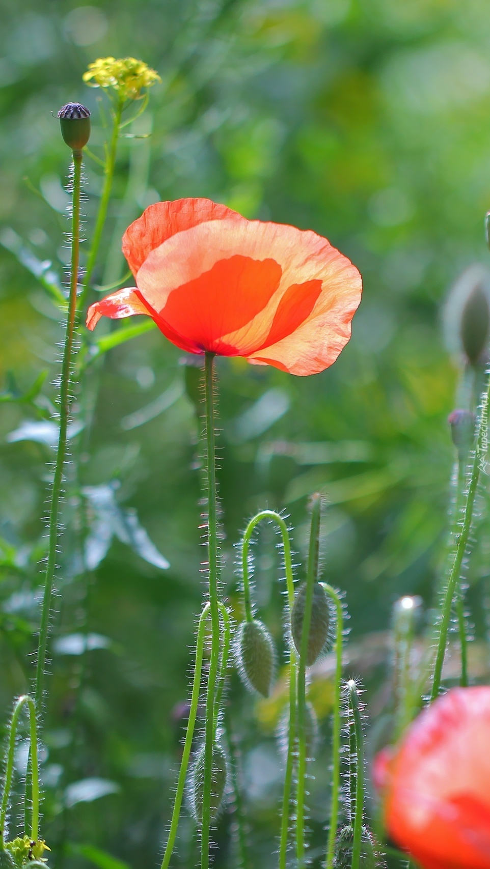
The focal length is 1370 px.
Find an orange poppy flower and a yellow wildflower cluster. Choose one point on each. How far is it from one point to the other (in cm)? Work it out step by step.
Orange poppy flower: at (238, 285), depth ≈ 36.2 cm
Yellow wildflower cluster: at (120, 76), depth ≈ 40.1 cm
Offset across the image ≈ 7.4 cm
Depth offset = 40.1 − 36.2 = 3.9 cm
Total distance = √(offset across the image² + depth offset²) = √(7.4² + 3.9²) = 8.4 cm
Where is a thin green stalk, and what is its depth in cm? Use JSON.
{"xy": [64, 425], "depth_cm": 36.8}
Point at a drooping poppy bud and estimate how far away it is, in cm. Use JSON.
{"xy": [315, 623], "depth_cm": 36.6}
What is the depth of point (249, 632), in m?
0.393
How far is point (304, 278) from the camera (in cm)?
37.5
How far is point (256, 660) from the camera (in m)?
0.393
